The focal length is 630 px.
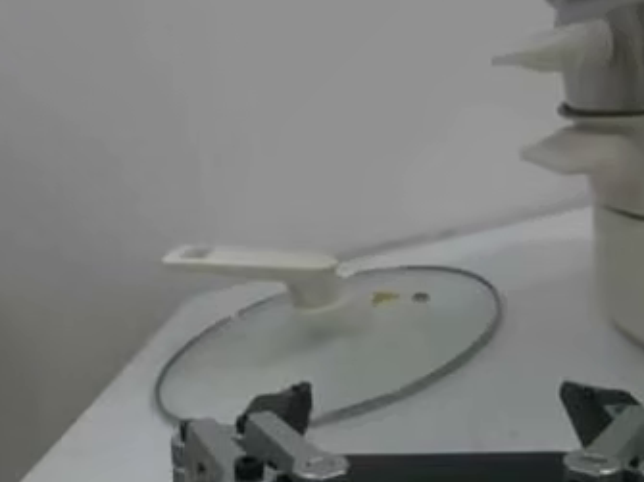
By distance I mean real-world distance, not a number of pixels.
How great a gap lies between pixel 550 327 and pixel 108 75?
0.56m

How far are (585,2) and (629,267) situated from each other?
147mm

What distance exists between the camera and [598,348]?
38.6cm

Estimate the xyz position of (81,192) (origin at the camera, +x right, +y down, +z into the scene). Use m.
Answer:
(-0.278, -0.056, 0.784)

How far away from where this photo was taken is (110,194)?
78.0cm

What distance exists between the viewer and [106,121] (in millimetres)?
757

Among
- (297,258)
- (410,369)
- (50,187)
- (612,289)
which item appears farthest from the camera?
(50,187)

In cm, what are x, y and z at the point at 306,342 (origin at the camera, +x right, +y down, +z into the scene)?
(-1.1, 8.4, 52.5)

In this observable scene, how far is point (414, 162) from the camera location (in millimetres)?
723

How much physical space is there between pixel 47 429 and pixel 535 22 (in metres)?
0.80

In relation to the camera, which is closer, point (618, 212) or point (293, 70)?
point (618, 212)

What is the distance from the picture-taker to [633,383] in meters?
0.34

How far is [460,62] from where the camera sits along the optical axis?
0.69 metres

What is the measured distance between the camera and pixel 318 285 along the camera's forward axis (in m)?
0.52

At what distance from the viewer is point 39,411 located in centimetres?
87.5

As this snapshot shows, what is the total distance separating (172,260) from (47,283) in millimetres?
352

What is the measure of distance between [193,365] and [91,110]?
35.7cm

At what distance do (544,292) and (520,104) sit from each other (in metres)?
0.28

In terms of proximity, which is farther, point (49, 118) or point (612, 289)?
point (49, 118)

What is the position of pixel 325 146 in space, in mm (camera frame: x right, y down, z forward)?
(7, -107, 732)

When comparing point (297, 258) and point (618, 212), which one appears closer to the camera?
point (618, 212)

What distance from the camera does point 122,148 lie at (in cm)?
76.3

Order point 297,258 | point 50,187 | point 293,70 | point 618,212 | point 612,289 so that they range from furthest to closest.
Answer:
point 50,187 → point 293,70 → point 297,258 → point 612,289 → point 618,212
